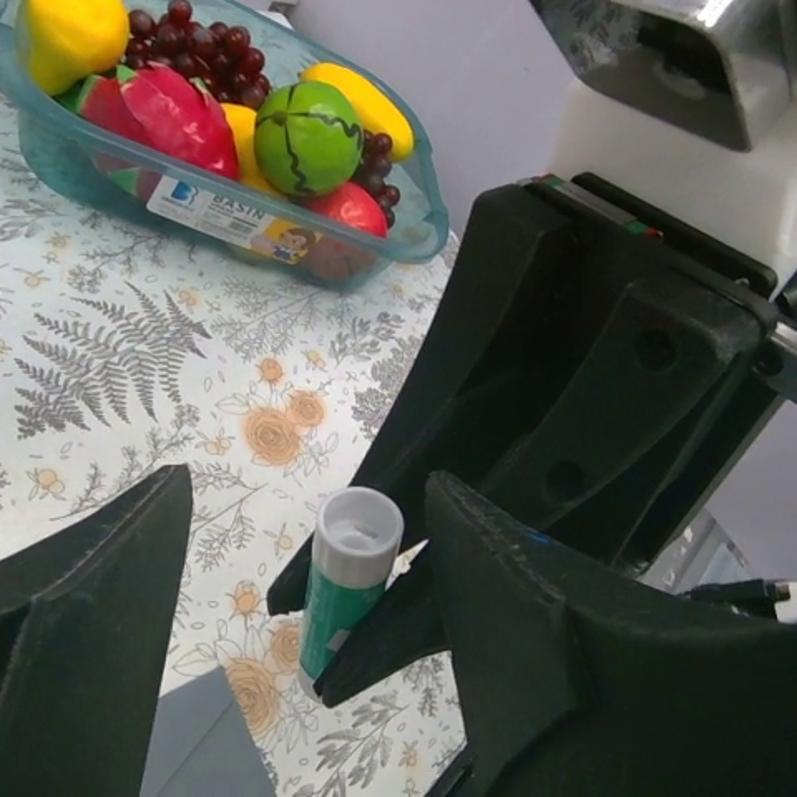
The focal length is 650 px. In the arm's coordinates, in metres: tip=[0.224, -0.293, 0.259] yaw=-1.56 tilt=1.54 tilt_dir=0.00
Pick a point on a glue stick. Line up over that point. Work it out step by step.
Glue stick: at (361, 522)
Spot straight below the gripper: (61, 699)
Error right in the image ≈ 0.013 m
Error up in the image ≈ -0.008 m, ignoring height (the point only appears above the landing spot because of the viewpoint)
Image right, in the arm's axes = (cos(yaw), sin(yaw)) = (cos(-1.56), sin(-1.56)) = (0.011, -1.000)
Image up, in the arm's axes = (-sin(yaw), cos(yaw)) = (1.000, 0.011)
Move = error right · image right + error up · image up = 0.013 · (0.011, -1.000) + (-0.008) · (1.000, 0.011) = (-0.008, -0.013) m
Goal = tip + move = (0.224, -0.293) + (-0.008, -0.013) = (0.216, -0.306) m
Length of the move = √((-0.008)² + (-0.013)²) = 0.015 m
Lined up to begin with (within 0.02 m)? 0.015 < 0.02, so yes
